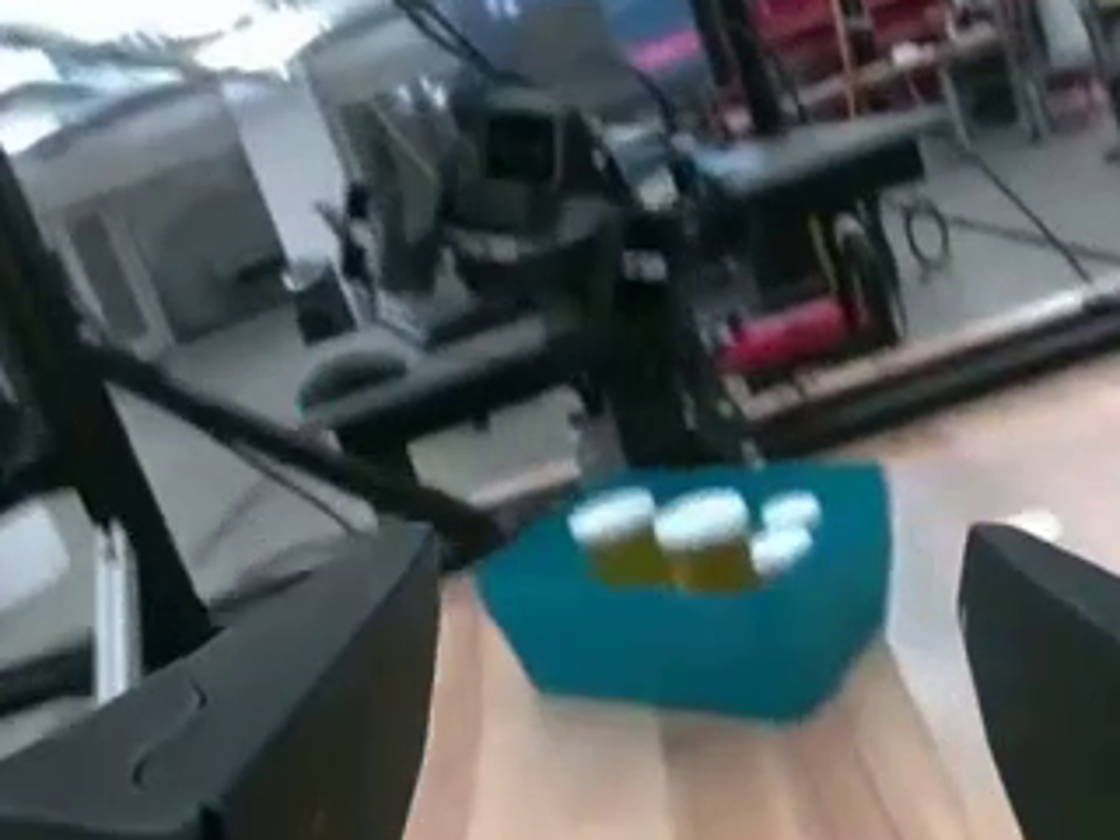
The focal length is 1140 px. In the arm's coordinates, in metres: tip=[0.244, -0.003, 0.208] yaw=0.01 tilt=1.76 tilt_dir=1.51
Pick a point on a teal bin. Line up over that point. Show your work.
Teal bin: pixel (733, 621)
Where the gripper would land: below the picture
Error right in the picture ≈ -0.002 m
Error up in the picture ≈ 0.342 m
Picture right, in the arm's axes = (cos(yaw), sin(yaw)) = (cos(0.01), sin(0.01)) = (1.000, 0.010)
Picture up, in the arm's axes = (-sin(yaw), cos(yaw)) = (-0.010, 1.000)
Move = error right × picture right + error up × picture up = -0.002 × (1.000, 0.010) + 0.342 × (-0.010, 1.000) = (-0.005, 0.342) m
Target = tip + move = (0.244, -0.003) + (-0.005, 0.342) = (0.239, 0.339) m
Distance to move = √((-0.005)² + 0.342²) = 0.342 m
Lined up already (within 0.02 m)? 0.342 ≥ 0.02, so no
